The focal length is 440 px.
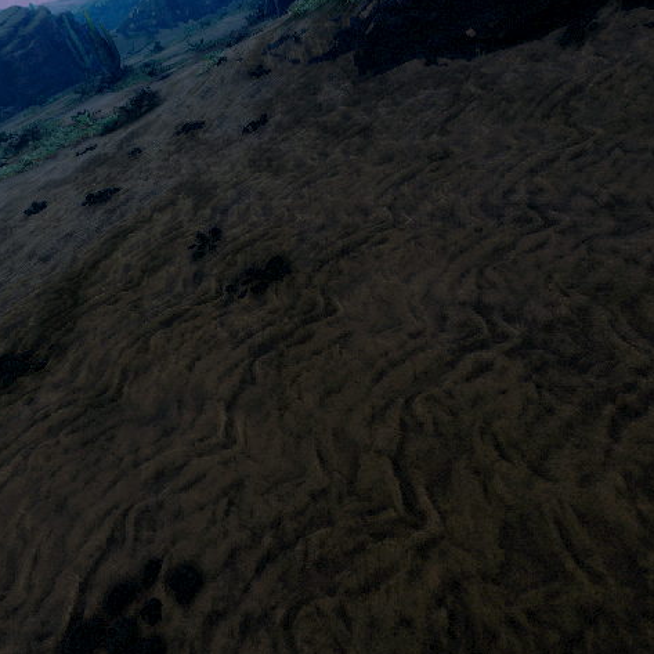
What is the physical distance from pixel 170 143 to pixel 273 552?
963 cm

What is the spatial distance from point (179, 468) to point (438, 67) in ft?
23.9

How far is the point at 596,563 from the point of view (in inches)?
71.7

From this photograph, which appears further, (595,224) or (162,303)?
(162,303)

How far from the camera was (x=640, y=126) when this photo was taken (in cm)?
425

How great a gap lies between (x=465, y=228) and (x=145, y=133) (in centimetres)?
1016

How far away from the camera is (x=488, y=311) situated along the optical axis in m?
3.24

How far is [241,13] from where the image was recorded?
112 ft

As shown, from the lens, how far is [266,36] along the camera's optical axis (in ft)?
38.8

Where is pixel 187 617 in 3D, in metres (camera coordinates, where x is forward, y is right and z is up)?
(2.15, -0.73, -1.51)

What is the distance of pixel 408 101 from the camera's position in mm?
6982

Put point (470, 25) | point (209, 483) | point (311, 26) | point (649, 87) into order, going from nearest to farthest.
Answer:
point (209, 483) → point (649, 87) → point (470, 25) → point (311, 26)

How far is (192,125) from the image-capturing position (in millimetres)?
10159

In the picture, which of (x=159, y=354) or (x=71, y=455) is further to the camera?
(x=159, y=354)

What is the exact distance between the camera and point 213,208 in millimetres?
6474

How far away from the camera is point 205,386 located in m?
3.54

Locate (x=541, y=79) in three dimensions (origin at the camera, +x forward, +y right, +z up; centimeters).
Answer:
(570, 259, 295)

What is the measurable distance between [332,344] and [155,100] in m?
13.8

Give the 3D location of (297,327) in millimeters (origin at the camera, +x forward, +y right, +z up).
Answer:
(3781, -248, -18)

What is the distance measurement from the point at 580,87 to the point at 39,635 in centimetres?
683

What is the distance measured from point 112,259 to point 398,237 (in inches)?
160

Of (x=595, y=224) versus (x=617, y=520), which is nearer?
(x=617, y=520)

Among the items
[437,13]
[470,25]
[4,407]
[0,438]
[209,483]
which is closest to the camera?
[209,483]
